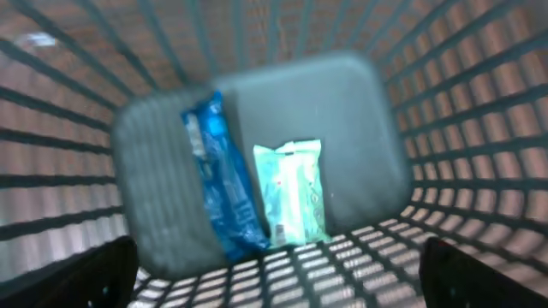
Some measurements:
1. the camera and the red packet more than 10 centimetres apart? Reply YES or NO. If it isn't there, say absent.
absent
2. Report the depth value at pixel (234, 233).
Approximately 32.5 centimetres
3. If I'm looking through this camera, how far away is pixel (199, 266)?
Approximately 33.3 centimetres
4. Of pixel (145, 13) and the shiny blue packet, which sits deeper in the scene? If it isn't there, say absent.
The shiny blue packet
